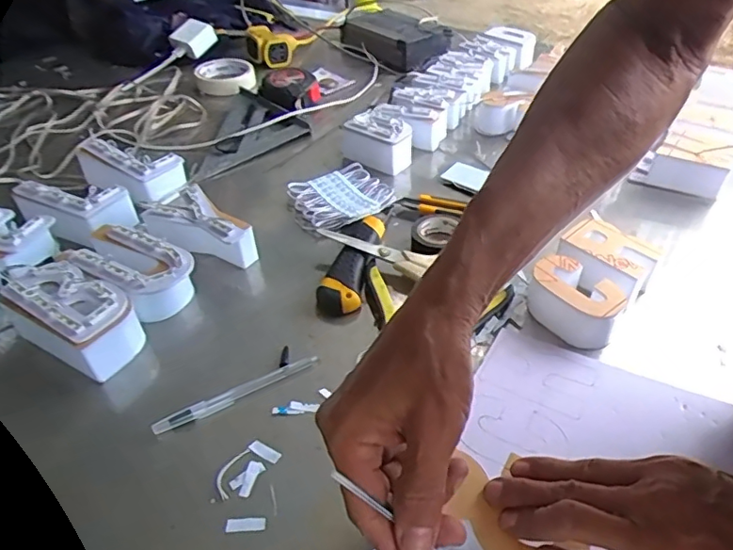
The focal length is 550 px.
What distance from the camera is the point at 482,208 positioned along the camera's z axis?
1.017 feet

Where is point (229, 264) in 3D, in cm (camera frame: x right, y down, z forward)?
(-13.9, -1.1, 57.9)

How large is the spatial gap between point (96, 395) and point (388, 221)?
1.067 ft

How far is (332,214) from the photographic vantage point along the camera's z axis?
61.3cm

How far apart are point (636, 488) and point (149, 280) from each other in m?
0.40

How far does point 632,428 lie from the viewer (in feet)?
1.33

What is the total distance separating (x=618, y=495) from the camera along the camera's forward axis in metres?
0.27

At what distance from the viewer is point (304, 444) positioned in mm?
421

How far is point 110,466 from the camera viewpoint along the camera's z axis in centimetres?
41.5

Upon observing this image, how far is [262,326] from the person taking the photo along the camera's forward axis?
0.51 metres

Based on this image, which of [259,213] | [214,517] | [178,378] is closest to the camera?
[214,517]

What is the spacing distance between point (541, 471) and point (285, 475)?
182mm

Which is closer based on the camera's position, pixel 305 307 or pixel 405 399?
pixel 405 399

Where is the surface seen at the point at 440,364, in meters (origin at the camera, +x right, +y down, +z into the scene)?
(0.037, 0.044, 0.269)

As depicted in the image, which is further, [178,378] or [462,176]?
[462,176]

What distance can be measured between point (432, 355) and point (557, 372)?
0.729 ft

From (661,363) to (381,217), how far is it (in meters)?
0.39

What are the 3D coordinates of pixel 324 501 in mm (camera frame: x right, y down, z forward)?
(-28, 154, 381)

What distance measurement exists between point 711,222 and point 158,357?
0.62 metres

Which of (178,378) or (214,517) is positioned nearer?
(214,517)

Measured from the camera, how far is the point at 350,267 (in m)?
0.54

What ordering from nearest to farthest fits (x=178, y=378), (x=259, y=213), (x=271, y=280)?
1. (x=178, y=378)
2. (x=271, y=280)
3. (x=259, y=213)

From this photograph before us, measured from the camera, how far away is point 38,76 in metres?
0.96
